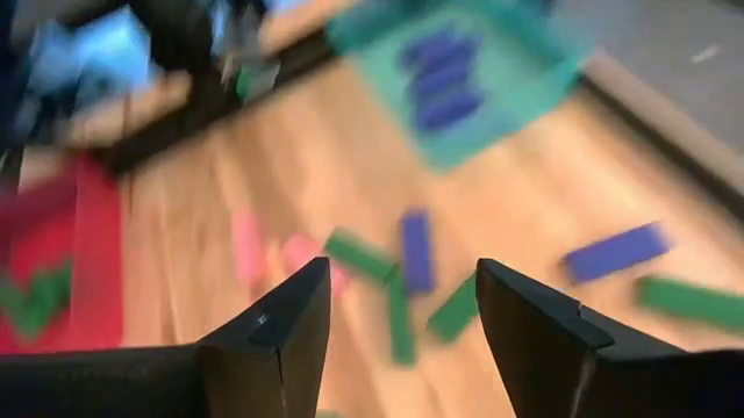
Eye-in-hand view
What's the remaining forward stroke to the blue block @ (x=629, y=249) in centimeters? Number only. -> 18
If the gripper moves 20 cm in the direction it points, is it still short of the green block @ (x=456, y=314), or not? (Y/N) -> N.
Move the jaws to point at the green block @ (x=456, y=314): how far each way in centimeters? -> right 5; down 14
Lateral offset direction of the blue block @ (x=629, y=249) relative to the TCP: left or right? -> right
